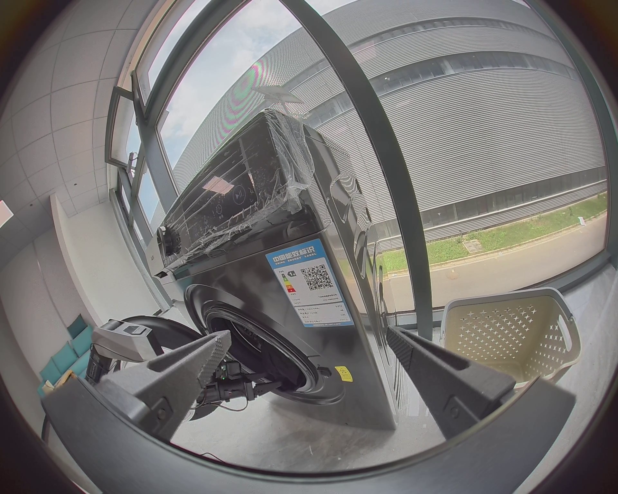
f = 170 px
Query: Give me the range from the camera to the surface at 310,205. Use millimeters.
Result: 143
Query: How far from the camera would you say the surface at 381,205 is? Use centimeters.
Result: 58.2
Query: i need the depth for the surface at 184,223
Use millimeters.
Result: 219
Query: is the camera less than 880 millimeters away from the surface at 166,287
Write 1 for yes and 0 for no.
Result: 1
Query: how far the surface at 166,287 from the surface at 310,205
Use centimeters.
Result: 52.9
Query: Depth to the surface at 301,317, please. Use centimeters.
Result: 20.6
